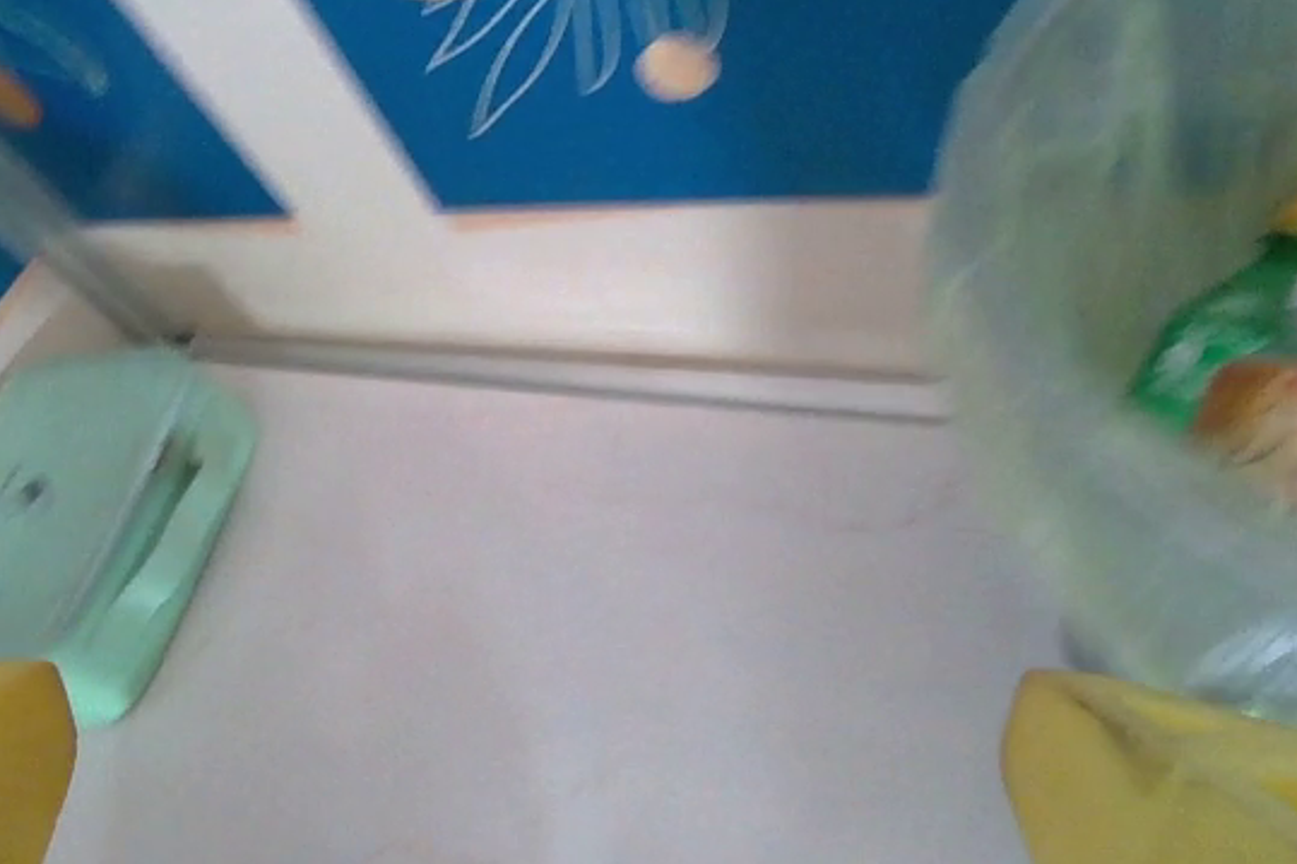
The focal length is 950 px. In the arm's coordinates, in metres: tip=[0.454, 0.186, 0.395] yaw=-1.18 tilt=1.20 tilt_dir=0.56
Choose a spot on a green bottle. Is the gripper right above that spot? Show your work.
Green bottle: pixel (1242, 318)
Going straight down, the gripper lands: below the image
Error right in the image ≈ 0.168 m
Error up in the image ≈ 0.188 m
Image right, in the arm's axes = (cos(yaw), sin(yaw)) = (cos(-1.18), sin(-1.18)) = (0.381, -0.925)
Image up, in the arm's axes = (-sin(yaw), cos(yaw)) = (0.925, 0.381)
Move = error right * image right + error up * image up = 0.168 * (0.381, -0.925) + 0.188 * (0.925, 0.381) = (0.238, -0.084) m
New position = tip + move = (0.454, 0.186) + (0.238, -0.084) = (0.692, 0.102) m
Distance to move = sqrt(0.238^2 + (-0.084)^2) = 0.252 m
Lined up (within 0.02 m)? 0.252 >= 0.02, so no
